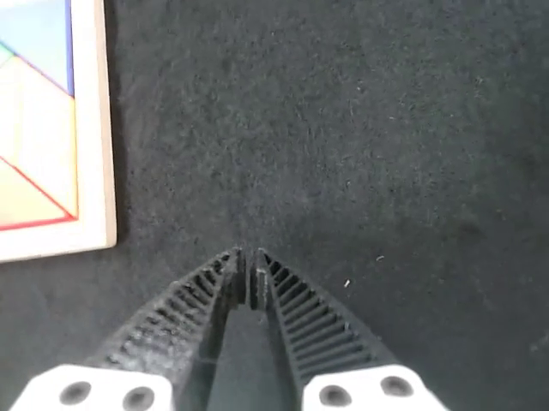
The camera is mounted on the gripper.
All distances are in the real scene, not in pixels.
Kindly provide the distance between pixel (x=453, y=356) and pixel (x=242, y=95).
About 0.12 m apart.
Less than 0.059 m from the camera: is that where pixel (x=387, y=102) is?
no
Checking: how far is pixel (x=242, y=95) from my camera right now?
Approximately 0.15 m.
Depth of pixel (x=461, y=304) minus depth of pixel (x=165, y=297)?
Pixel (x=461, y=304) is farther by 0.03 m.
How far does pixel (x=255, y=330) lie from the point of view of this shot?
Pixel (x=255, y=330) sits about 0.14 m away.
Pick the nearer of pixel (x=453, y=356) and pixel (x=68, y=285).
Should be pixel (x=453, y=356).
